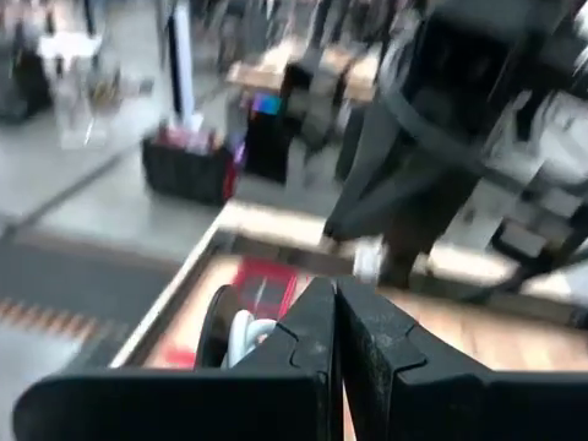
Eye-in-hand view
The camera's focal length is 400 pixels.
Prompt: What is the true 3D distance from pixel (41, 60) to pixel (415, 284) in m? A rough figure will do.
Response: Straight line: 3.9m.

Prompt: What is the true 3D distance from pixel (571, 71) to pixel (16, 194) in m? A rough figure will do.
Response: Straight line: 2.9m.

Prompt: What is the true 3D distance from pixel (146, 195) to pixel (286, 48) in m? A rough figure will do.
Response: Straight line: 1.4m.

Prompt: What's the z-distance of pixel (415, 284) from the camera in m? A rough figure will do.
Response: Depth: 0.8m.

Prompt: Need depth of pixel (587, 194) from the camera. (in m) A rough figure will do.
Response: Around 0.2m.

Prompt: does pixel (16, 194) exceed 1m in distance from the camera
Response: yes

